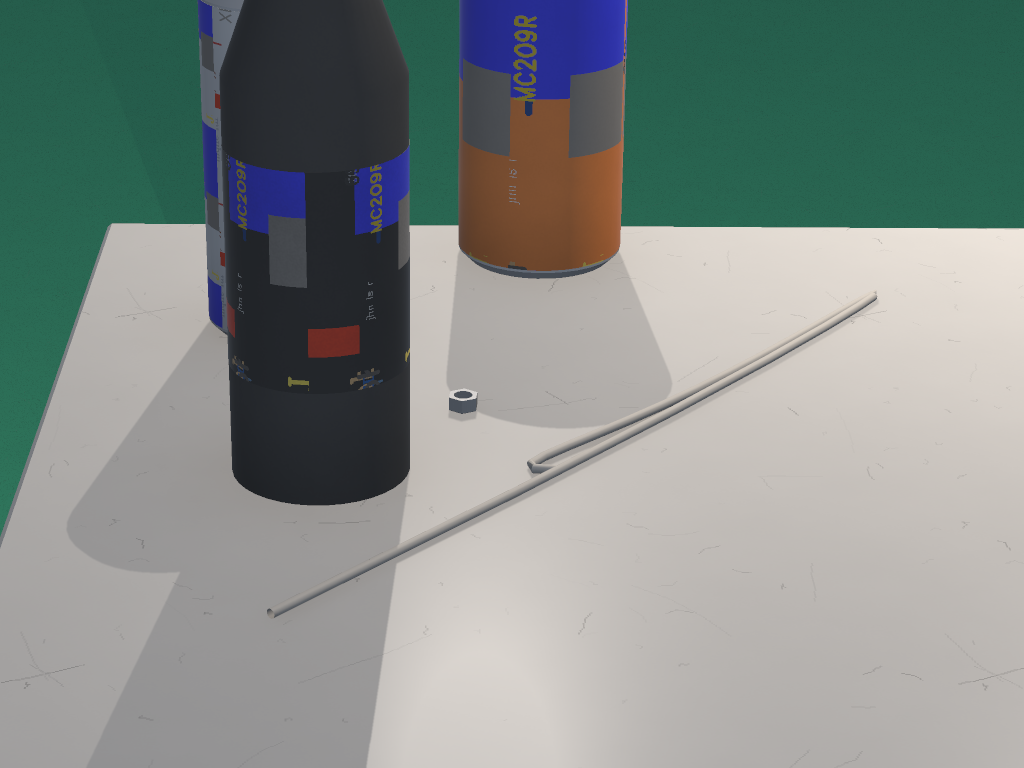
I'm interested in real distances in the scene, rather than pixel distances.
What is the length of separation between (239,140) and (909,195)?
9.088 ft

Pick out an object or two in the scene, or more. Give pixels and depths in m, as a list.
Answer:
- nut [463, 401]: 0.925 m

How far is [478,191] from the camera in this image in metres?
1.040

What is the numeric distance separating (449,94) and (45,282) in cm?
90.7

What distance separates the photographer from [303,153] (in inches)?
31.90

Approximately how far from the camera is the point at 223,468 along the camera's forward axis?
0.884 meters

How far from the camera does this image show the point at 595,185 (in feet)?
3.396

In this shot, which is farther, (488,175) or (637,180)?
(637,180)

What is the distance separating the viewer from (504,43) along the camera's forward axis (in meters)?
1.008

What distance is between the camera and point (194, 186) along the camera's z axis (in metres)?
3.508

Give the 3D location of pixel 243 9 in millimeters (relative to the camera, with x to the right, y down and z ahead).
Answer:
(-84, -117, 817)

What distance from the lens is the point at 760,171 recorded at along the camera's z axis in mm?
3595

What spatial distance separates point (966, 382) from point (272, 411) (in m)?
0.267

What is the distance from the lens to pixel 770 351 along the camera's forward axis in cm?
97.6

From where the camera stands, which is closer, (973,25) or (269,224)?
(269,224)

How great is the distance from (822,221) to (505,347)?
2.476 metres

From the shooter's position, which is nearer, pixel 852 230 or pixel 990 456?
pixel 990 456

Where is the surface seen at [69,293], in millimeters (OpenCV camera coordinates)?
(-531, -109, 3152)
